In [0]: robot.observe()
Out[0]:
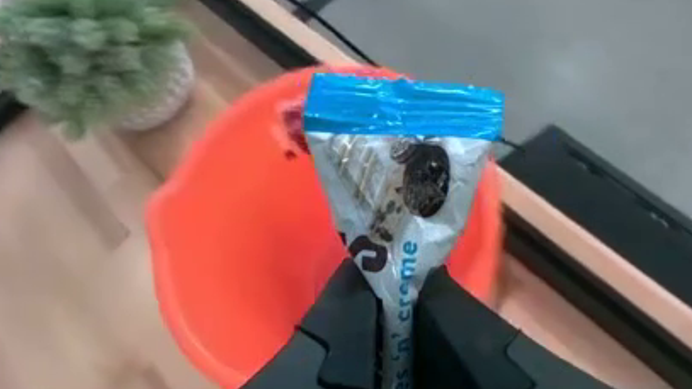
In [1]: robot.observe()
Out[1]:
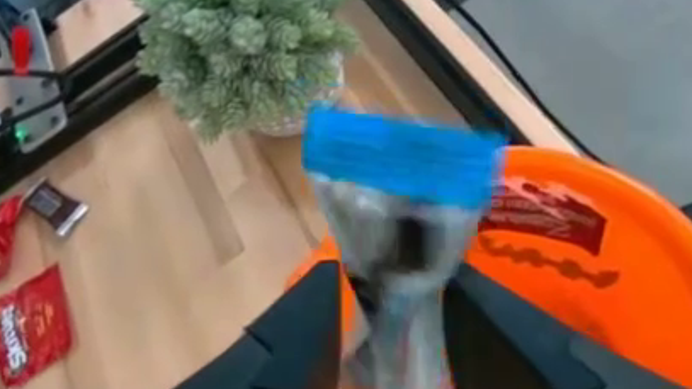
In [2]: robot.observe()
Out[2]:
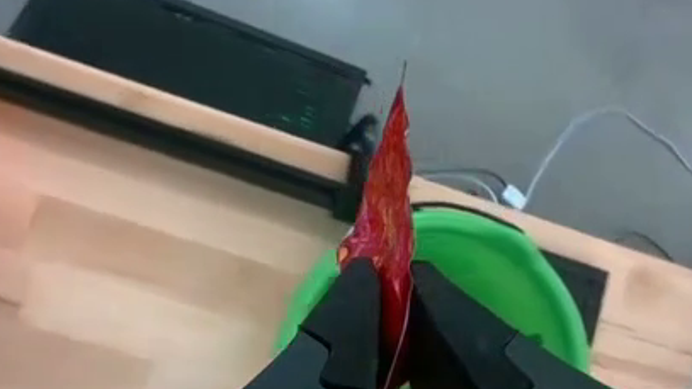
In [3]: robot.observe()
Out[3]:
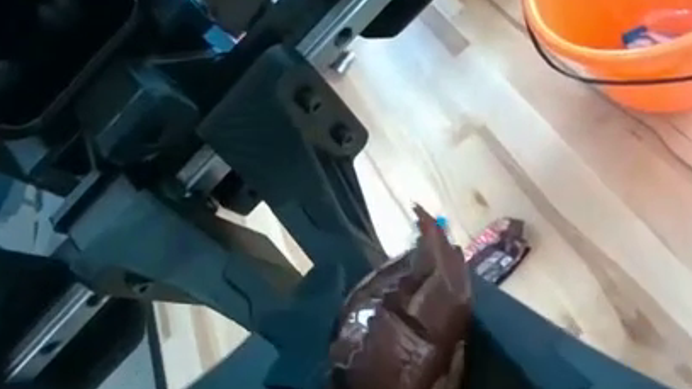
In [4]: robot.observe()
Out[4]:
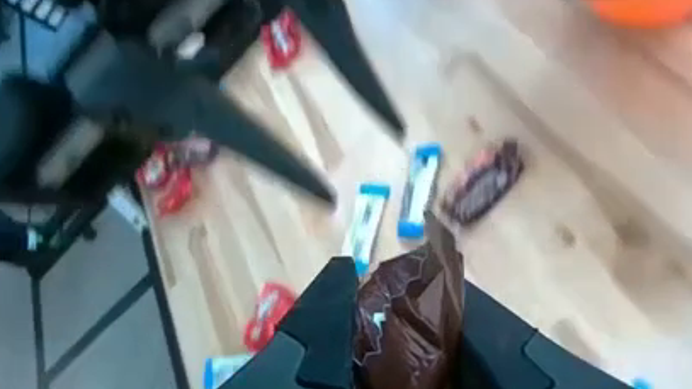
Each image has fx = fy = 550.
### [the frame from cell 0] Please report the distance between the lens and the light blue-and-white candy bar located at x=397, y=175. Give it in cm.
9.1 cm

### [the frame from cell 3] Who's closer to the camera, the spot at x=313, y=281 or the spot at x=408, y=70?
the spot at x=313, y=281

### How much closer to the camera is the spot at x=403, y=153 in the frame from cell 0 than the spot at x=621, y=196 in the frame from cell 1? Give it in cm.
11.7 cm

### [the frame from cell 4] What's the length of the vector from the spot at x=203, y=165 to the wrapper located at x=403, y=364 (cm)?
73.7 cm

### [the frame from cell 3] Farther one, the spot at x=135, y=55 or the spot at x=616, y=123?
the spot at x=616, y=123

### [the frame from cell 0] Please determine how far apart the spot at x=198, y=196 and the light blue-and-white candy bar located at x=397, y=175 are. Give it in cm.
22.0 cm

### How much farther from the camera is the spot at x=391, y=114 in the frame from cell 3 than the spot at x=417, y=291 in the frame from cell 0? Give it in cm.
54.4 cm

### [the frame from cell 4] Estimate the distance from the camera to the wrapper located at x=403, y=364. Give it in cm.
8.1 cm

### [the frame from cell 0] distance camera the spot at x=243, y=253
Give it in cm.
32.6 cm

